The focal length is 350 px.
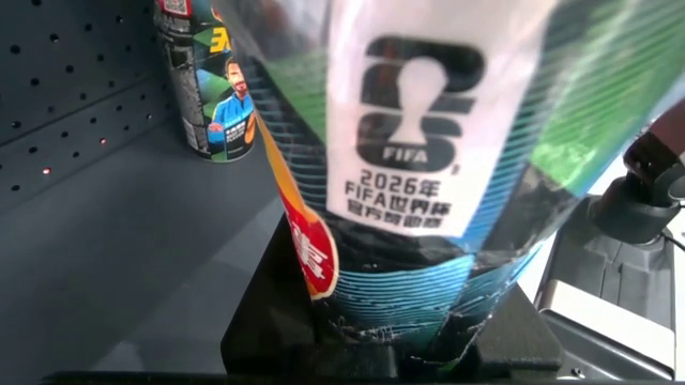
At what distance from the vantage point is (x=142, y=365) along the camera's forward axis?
0.227 m

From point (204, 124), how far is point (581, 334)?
0.458m

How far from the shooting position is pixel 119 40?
277 mm

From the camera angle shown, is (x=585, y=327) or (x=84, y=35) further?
(x=585, y=327)

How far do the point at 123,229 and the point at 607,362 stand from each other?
508mm

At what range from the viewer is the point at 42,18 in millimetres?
228

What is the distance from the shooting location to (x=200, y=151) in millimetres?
333

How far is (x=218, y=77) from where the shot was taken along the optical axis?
284 mm

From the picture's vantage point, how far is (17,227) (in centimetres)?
26.3

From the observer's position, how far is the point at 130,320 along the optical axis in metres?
0.242

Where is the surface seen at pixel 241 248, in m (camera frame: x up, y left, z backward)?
(-0.042, 0.084, -0.297)

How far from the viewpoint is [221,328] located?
253mm

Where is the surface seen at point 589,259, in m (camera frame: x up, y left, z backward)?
(-0.080, -0.326, -0.461)

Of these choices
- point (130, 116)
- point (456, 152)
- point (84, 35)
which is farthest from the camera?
point (130, 116)

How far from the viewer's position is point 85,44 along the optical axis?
0.258m

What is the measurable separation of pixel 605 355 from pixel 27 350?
0.524 m

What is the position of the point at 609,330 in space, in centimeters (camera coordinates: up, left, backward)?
(-15.0, -30.4, -39.7)

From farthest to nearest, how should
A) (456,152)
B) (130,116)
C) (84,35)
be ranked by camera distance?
(130,116)
(84,35)
(456,152)

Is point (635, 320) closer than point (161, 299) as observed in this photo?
No

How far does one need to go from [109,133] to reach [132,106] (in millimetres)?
31

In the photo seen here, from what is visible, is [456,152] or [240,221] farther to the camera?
[240,221]

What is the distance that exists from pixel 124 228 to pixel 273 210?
0.121 m

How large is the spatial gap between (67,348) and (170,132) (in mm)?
211
